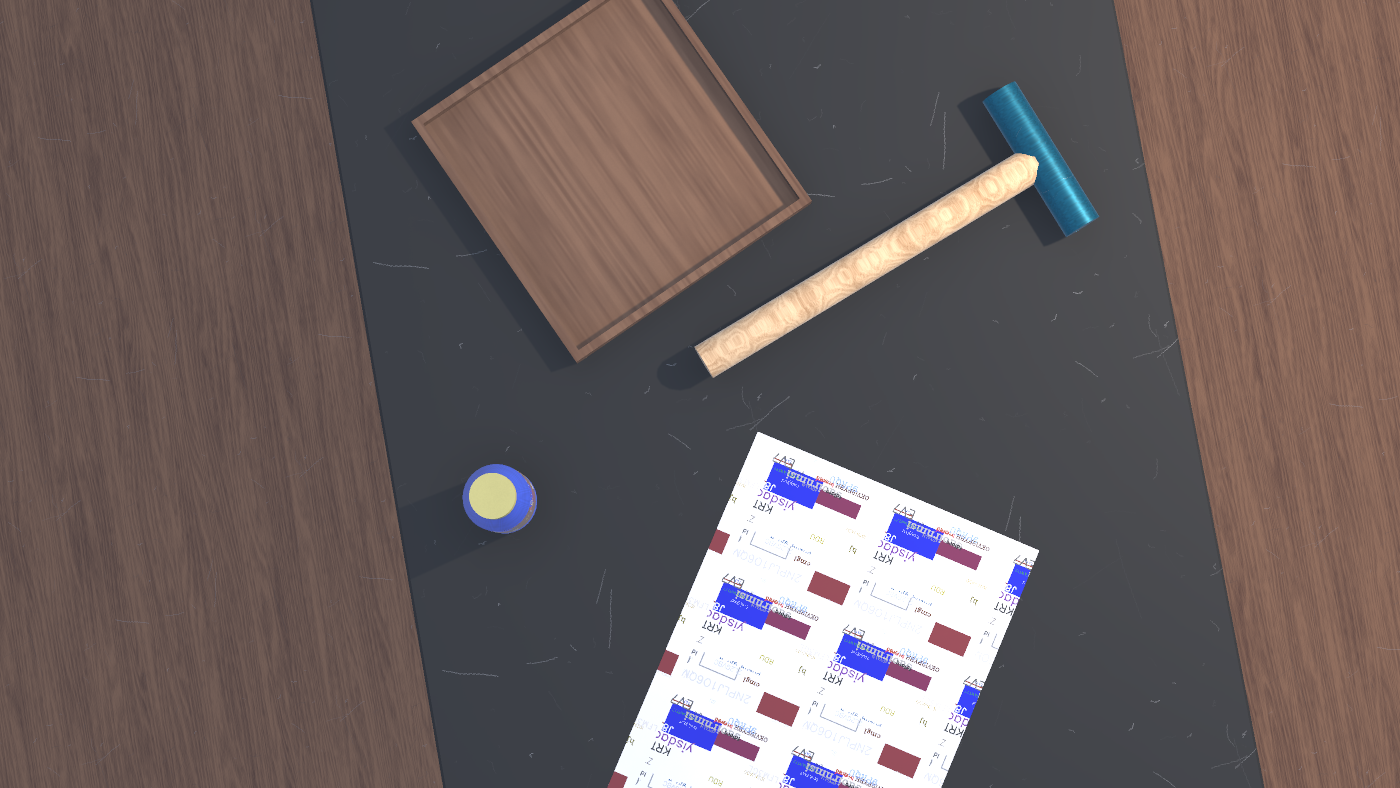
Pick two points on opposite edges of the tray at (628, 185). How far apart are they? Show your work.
Physical span ~ 20.4 cm
Endpoints: (529, 41), (694, 282)
Apparent span = sqrt((694 - 529)**2 + (282 - 41)**2) = 292 px
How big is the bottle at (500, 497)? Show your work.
Physical span ~ 4.5 cm
Endpoints: (500, 464), (500, 532)
Apparent span = 532 - 464 = 68 px
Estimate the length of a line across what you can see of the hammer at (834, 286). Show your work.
Physical span ~ 28.3 cm
Endpoints: (705, 366), (1056, 149)
Apparent span = sqrt((1056 - 705)**2 + (366 - 149)**2) = 413 px
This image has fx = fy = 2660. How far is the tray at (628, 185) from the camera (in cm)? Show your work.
Distance from the camera = focal length * physical span / apparent span = 2660 * 20.4 / 292 = 185.8 cm
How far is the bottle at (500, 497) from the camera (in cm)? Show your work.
Distance from the camera = focal length * physical span / apparent span = 2660 * 4.5 / 68 = 176.0 cm
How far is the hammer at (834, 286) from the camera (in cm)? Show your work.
Distance from the camera = focal length * physical span / apparent span = 2660 * 28.3 / 413 = 182.3 cm
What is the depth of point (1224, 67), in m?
2.517
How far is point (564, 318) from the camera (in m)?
1.838
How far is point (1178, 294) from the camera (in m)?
2.502
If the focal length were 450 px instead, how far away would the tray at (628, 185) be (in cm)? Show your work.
Distance from the camera = focal length * physical span / apparent span = 450 * 20.4 / 292 = 31.4 cm
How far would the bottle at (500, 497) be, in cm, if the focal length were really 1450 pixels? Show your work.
Distance from the camera = focal length * physical span / apparent span = 1450 * 4.5 / 68 = 96.0 cm
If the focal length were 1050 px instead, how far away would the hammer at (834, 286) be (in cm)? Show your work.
Distance from the camera = focal length * physical span / apparent span = 1050 * 28.3 / 413 = 71.9 cm
